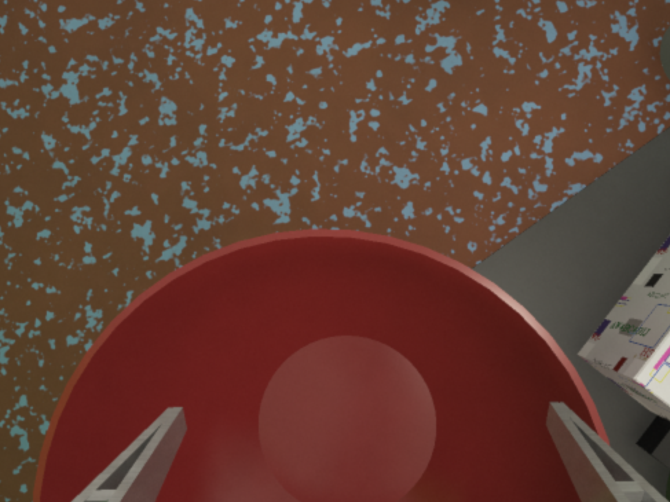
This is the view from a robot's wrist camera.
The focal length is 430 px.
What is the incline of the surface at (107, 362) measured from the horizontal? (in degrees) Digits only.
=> 88
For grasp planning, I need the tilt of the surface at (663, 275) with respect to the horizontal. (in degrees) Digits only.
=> 90
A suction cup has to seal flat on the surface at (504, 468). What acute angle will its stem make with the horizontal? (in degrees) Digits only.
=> 36
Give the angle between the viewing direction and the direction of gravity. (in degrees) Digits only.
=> 7
